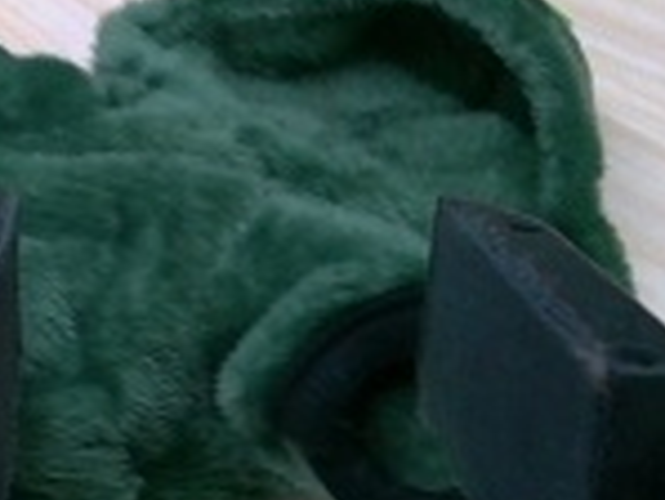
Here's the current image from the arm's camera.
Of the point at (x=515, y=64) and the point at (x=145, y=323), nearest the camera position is the point at (x=145, y=323).
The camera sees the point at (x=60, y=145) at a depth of 20.5cm.
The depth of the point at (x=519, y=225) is 9.9cm.
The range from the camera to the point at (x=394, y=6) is 23.2cm.
